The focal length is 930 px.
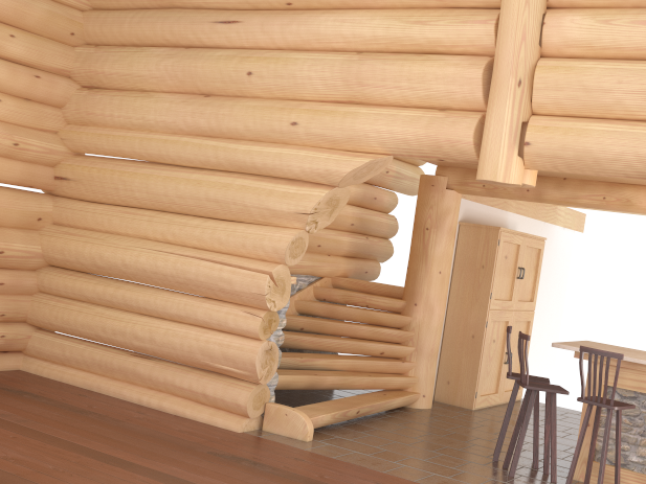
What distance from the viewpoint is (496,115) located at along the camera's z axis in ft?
24.8

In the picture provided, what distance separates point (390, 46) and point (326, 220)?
1748 mm

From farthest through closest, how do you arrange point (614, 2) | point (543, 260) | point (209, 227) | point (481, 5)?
point (543, 260)
point (209, 227)
point (481, 5)
point (614, 2)

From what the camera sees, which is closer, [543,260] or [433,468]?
[433,468]

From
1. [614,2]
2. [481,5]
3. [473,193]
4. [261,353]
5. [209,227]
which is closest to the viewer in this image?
[614,2]

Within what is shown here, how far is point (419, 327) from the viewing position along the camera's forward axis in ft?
37.8

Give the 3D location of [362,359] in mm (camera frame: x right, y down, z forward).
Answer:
(478, 1403, 11081)

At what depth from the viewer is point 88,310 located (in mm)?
9972

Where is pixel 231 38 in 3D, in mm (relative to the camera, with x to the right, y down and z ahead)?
(-906, -2036, 9315)

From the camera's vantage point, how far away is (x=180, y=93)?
31.9 feet

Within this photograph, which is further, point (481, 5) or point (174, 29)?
point (174, 29)

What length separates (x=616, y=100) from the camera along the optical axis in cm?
716

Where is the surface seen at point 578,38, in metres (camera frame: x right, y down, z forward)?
(2.05, -1.64, 7.40)

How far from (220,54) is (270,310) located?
2.61 meters

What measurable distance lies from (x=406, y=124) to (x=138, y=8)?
12.3 ft

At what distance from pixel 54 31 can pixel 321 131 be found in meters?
3.50

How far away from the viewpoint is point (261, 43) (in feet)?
30.0

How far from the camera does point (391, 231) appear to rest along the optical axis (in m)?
13.2

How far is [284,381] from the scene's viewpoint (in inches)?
375

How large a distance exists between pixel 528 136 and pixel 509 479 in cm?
316

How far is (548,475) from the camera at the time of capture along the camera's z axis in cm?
877

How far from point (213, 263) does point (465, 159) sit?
272cm

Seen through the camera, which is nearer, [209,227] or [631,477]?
[631,477]
